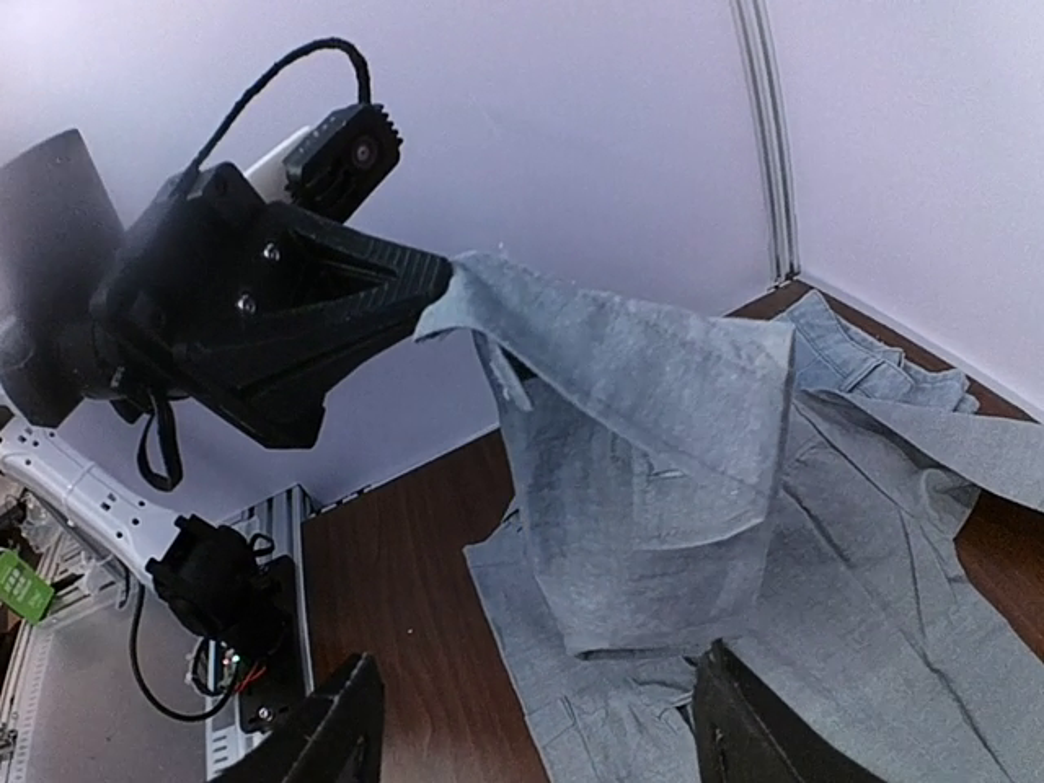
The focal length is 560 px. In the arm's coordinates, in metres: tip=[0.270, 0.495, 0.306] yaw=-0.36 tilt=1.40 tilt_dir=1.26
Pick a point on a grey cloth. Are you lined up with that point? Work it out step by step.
Grey cloth: at (868, 628)
Going straight down, the gripper lands: below the image
Gap right in the image ≈ 0.158 m
Gap up in the image ≈ 0.118 m
Image right, in the arm's axes = (cos(yaw), sin(yaw)) = (cos(-0.36), sin(-0.36)) = (0.936, -0.352)
Image up, in the arm's axes = (-sin(yaw), cos(yaw)) = (0.352, 0.936)
Move = gap right × image right + gap up × image up = 0.158 × (0.936, -0.352) + 0.118 × (0.352, 0.936) = (0.189, 0.055) m
New position = tip + move = (0.270, 0.495) + (0.189, 0.055) = (0.459, 0.550) m
Distance to move = √(0.189² + 0.055²) = 0.197 m
Lined up (within 0.02 m)? 0.197 ≥ 0.02, so no
